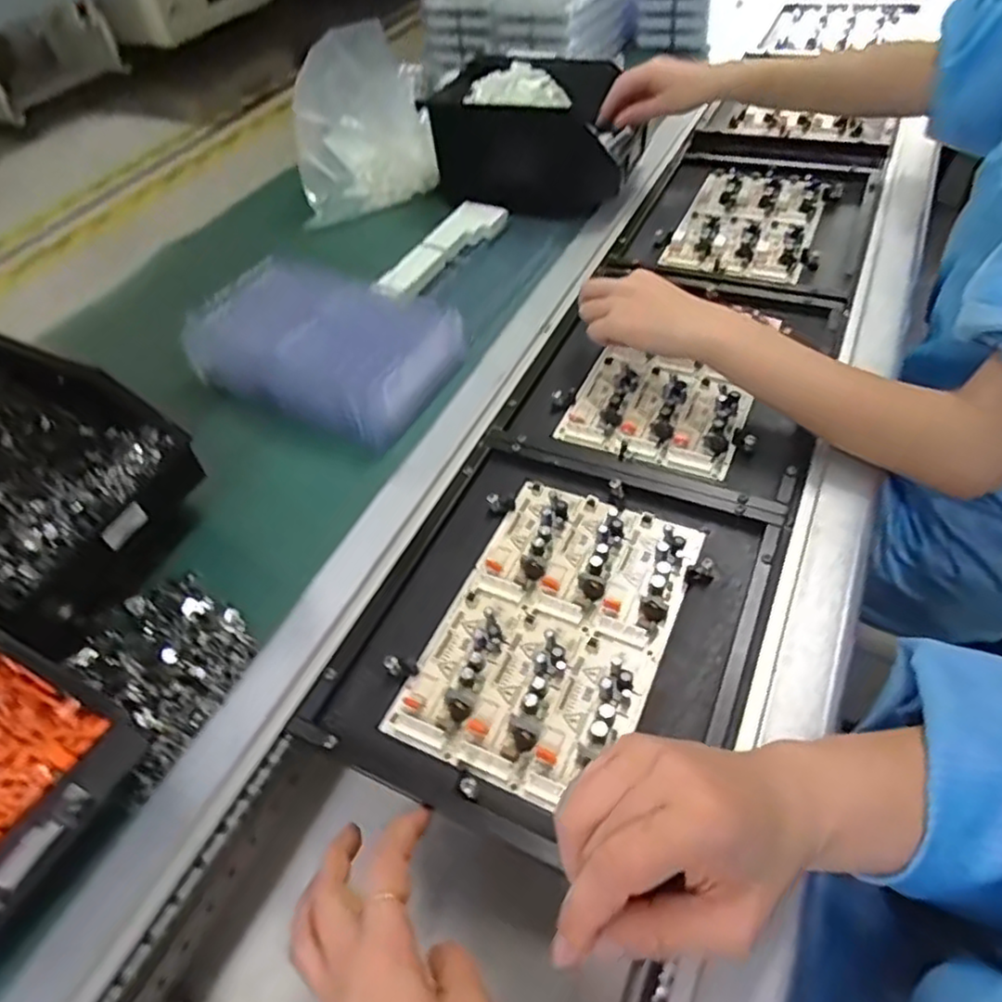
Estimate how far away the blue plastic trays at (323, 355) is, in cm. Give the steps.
Edges: (206, 302), (438, 393)
Actual size ≈ 22.1 cm
Apparent size = √((438 − 206)² + (393 − 302)²) = 249 px
Focal length ≈ 670 px
Distance = focal length × actual size ÷ apparent size = 670 × 22.1 ÷ 249 = 59.5 cm
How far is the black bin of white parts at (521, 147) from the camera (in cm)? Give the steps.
Edges: (431, 133), (646, 133)
Actual size ≈ 25.3 cm
Apparent size = 646 − 431 = 215 px
Distance = focal length × actual size ÷ apparent size = 670 × 25.3 ÷ 215 = 78.8 cm
